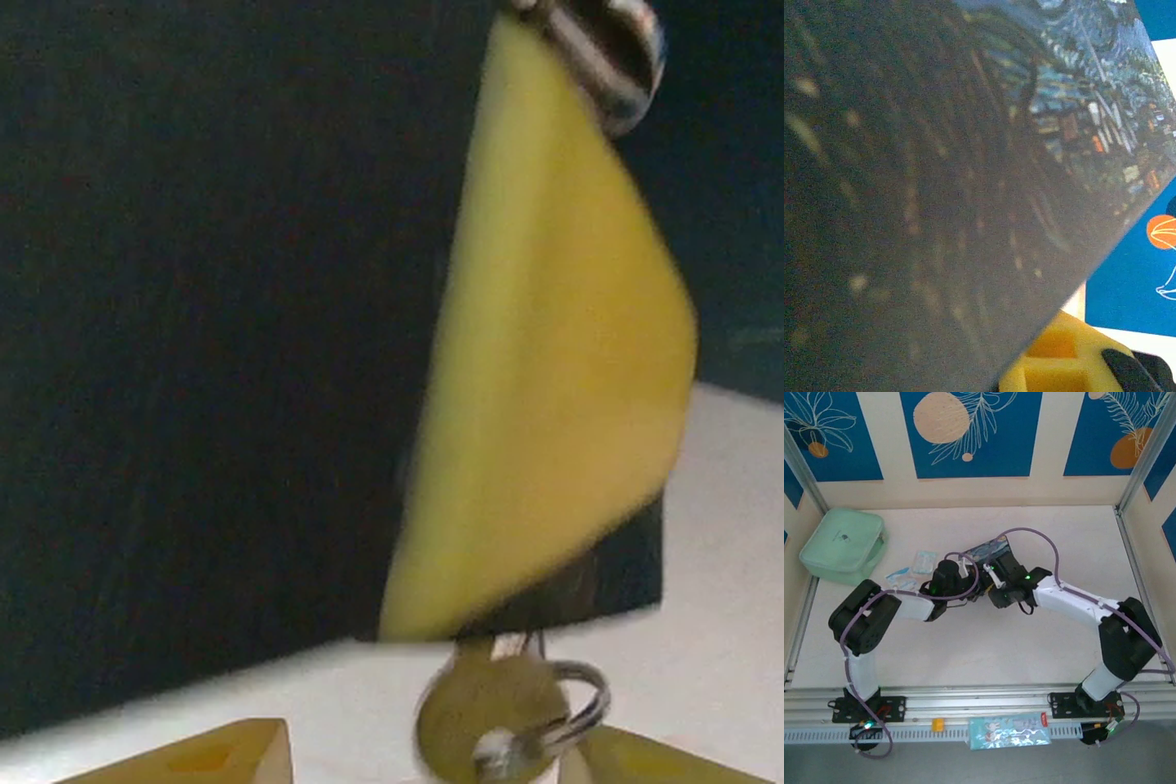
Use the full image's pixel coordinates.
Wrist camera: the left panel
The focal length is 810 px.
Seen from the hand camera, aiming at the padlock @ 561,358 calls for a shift up.
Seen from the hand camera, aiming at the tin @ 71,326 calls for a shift up.
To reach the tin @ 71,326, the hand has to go left.
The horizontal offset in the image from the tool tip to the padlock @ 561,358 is 0.8 cm right.
